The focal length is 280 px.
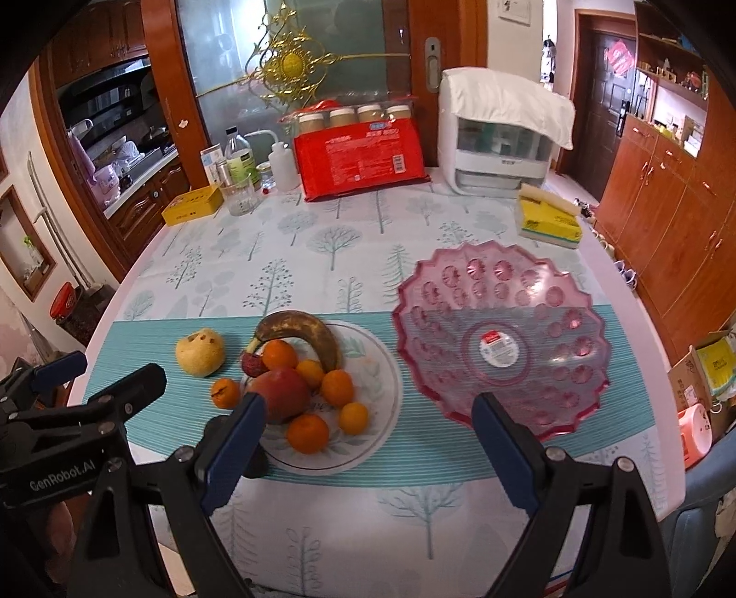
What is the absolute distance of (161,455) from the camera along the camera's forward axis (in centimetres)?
26.9

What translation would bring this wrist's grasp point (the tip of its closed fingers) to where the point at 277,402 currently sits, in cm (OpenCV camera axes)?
(-9.4, 5.1, 13.6)

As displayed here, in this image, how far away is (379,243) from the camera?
0.48 meters

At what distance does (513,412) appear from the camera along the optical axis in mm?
259

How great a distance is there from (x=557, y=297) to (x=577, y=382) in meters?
0.13

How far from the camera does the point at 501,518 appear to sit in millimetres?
215

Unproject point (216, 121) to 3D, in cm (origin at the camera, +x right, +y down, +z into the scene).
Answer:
(-44.6, -57.3, 58.5)

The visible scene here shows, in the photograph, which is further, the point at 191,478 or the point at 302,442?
the point at 302,442

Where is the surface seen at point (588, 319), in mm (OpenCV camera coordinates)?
(287, 4, 287)

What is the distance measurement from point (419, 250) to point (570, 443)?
0.38 metres

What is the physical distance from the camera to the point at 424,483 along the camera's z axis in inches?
9.91

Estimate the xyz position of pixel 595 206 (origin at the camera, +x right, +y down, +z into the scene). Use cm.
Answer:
(222.7, -107.9, 193.0)

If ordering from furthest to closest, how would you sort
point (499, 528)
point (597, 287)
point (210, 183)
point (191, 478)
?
point (210, 183), point (597, 287), point (499, 528), point (191, 478)

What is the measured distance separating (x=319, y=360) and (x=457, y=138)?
1.628 ft

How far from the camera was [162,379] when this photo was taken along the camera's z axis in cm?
11.9

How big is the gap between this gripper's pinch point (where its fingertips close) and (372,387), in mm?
201

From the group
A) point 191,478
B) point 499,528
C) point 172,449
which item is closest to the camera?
point 191,478

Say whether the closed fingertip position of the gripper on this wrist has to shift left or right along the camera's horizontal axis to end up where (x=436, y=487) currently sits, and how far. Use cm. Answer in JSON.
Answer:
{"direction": "right", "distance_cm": 6.9}

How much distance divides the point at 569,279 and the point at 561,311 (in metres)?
0.05

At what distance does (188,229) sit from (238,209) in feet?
0.53

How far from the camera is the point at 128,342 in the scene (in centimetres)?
39.0

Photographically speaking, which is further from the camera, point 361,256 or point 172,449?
point 361,256

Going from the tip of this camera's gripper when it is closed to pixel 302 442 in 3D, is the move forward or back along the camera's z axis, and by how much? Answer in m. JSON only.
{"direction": "forward", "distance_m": 0.128}

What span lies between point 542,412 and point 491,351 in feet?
0.36

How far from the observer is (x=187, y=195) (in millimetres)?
642

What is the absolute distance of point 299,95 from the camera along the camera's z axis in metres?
0.55

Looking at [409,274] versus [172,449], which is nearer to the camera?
[172,449]
